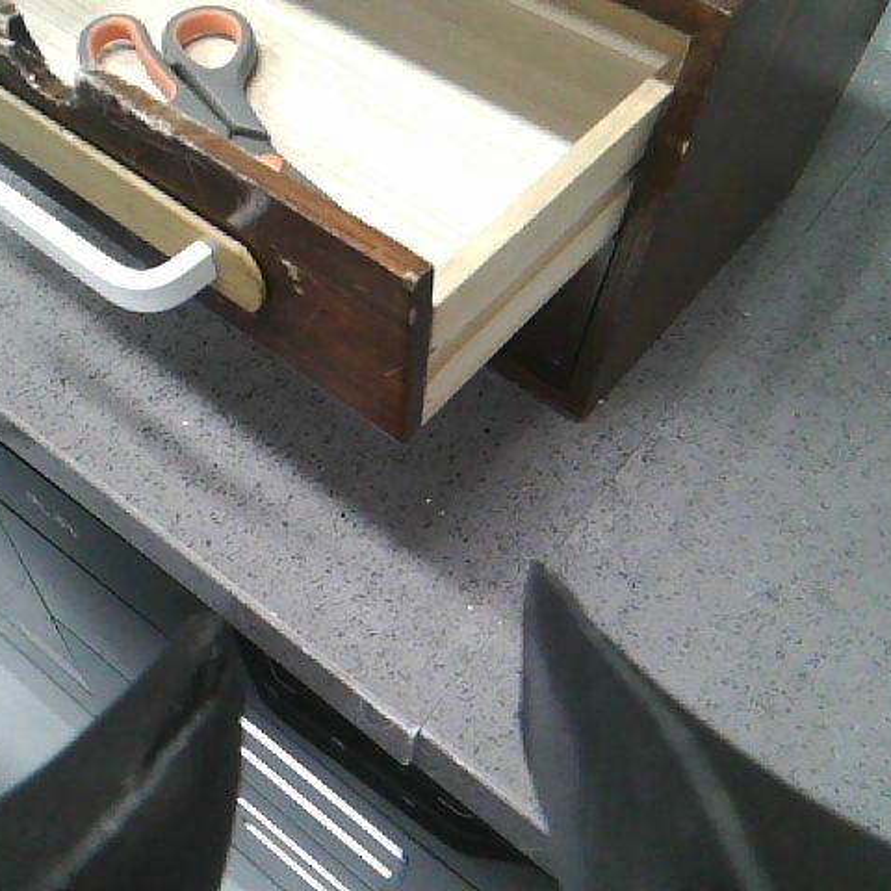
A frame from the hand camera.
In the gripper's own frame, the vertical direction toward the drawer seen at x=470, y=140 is up.
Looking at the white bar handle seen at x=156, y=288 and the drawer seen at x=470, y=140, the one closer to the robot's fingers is the white bar handle.
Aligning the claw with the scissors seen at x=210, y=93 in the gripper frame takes 69 mm left and 66 mm up.
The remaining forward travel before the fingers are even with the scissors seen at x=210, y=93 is 299 mm.
